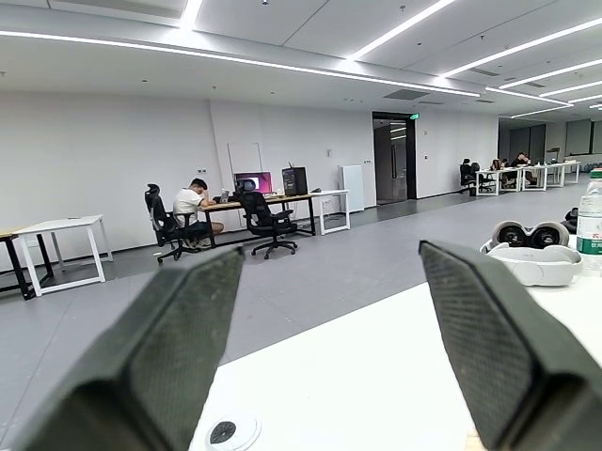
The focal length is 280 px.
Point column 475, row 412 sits 0.069 m from the camera.
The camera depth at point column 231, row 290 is 0.087 m.
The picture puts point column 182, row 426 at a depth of 0.063 m.
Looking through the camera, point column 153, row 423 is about 0.056 m away.
